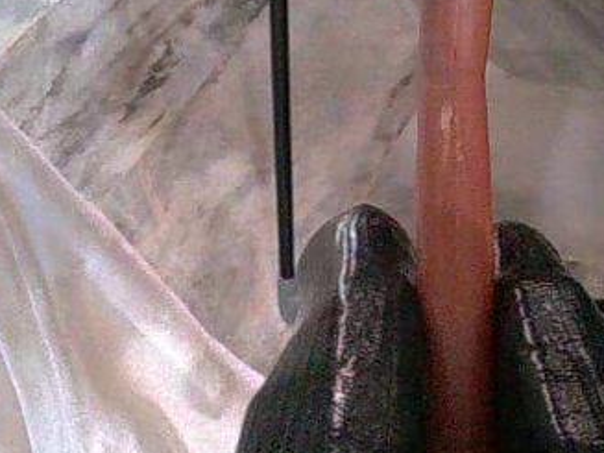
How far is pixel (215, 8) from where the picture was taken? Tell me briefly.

Roughly 1.080 m from the viewpoint.

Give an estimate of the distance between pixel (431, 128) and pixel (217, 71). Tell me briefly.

About 0.964 m, straight-line.

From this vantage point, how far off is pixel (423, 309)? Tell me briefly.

Maybe 0.072 m.

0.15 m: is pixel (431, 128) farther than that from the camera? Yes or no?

no

